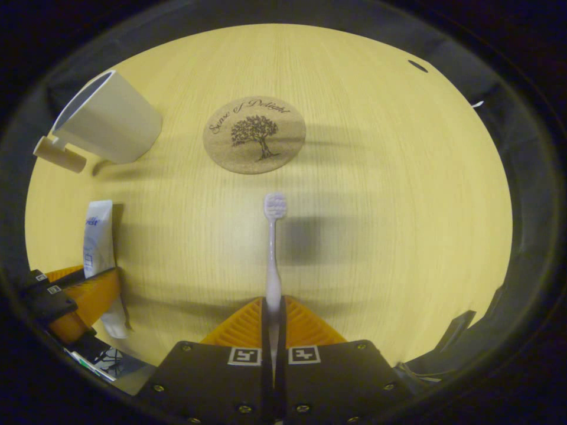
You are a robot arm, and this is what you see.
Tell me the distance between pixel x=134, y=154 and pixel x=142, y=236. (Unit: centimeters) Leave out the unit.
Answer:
9.6
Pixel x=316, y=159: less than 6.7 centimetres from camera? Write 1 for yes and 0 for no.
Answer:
0
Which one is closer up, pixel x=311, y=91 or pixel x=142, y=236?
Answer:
pixel x=142, y=236
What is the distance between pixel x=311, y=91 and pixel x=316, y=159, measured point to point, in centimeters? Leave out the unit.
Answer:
9.8
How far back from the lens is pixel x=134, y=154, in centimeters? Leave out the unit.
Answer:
14.2
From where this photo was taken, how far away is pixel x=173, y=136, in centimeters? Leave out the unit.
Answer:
15.7
